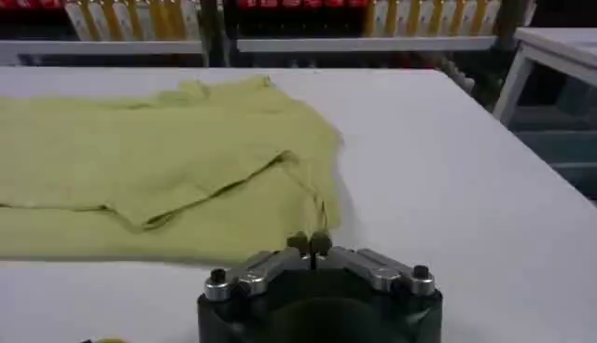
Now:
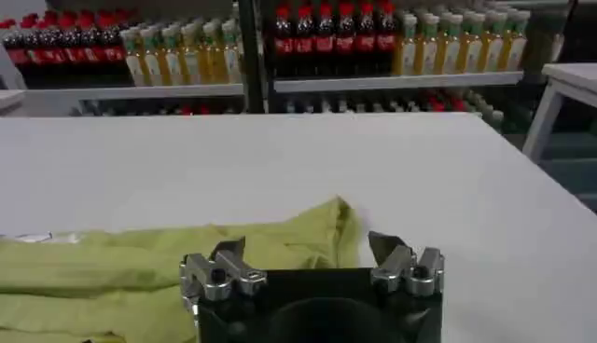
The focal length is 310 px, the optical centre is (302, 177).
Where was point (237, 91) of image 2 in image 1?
[196, 50]
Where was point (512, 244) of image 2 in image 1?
[466, 203]
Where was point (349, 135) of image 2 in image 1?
[305, 91]
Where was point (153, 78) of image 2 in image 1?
[99, 31]
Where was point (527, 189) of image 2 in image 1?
[487, 147]
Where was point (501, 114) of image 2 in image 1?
[472, 81]
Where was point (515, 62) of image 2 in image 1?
[488, 26]
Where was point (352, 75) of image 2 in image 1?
[320, 35]
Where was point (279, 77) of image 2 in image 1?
[242, 35]
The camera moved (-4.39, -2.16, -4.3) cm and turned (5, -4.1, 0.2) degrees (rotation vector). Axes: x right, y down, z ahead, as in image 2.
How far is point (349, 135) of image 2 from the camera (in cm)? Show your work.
In image 1: (305, 91)
Lens distortion: small
Corrected for the turn = (305, 91) rotated by (-5, 4.1, -0.2) degrees = (327, 119)
Disparity in x = 327 − 349 = -22 px
Pixels from centre = 327 − 302 = 25 px
Depth = (focal length × move right − pixels from centre × move ahead) ÷ disparity = (310 × (-4.39) − 25 × (-4.3)) ÷ (-22) = (-1360.9 − (-107.5)) ÷ (-22) = -1253.4 ÷ (-22) = 57.0 cm
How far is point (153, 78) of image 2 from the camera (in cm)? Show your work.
In image 1: (99, 31)
Lens distortion: small
Corrected for the turn = (99, 31) rotated by (-5, 4.1, -0.2) degrees = (135, 69)
Disparity in x = 135 − 153 = -18 px
Pixels from centre = 135 − 302 = -167 px
Depth = (focal length × move right − pixels from centre × move ahead) ÷ disparity = (310 × (-4.39) − (-167) × (-4.3)) ÷ (-18) = (-1360.9 − 718.1) ÷ (-18) = -2079 ÷ (-18) = 115.5 cm
